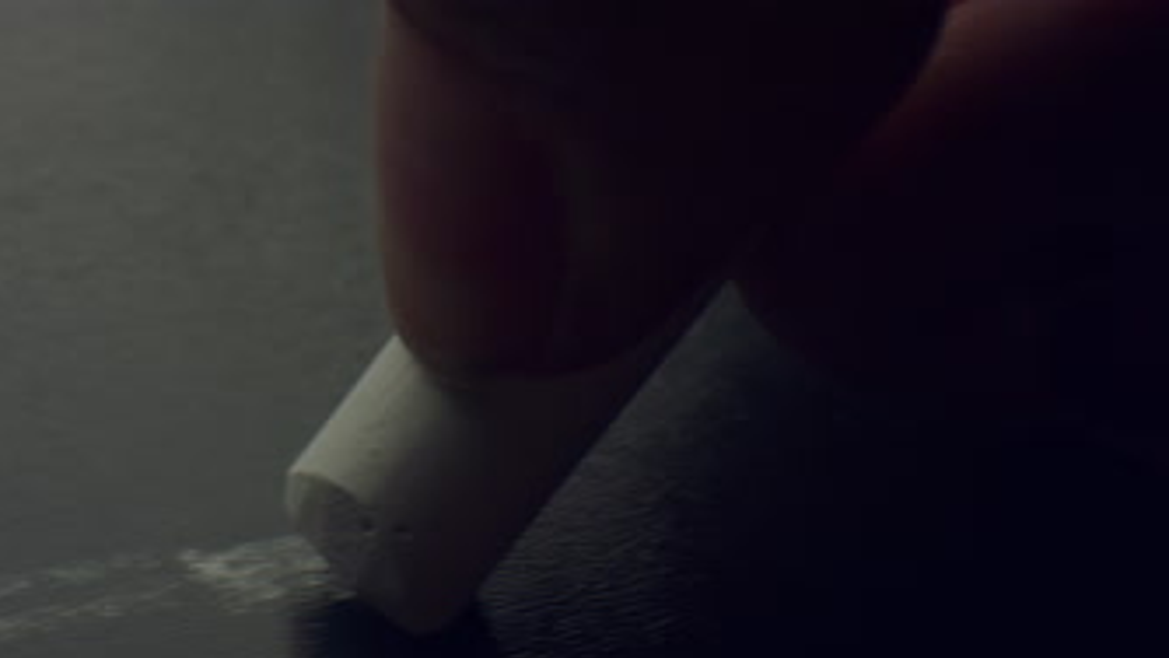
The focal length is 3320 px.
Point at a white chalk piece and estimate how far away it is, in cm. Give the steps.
Pixel: (449, 474)
Endpoints: (320, 551), (705, 299)
Span in pixels = √((705 − 320)² + (551 − 299)²) = 460 px
Real span ≈ 2.3 cm
Depth = focal length × real span / span in pixels = 3320 × 2.3 / 460 = 16.6 cm
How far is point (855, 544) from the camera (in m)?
0.176
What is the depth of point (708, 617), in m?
0.171
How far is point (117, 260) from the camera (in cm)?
20.4
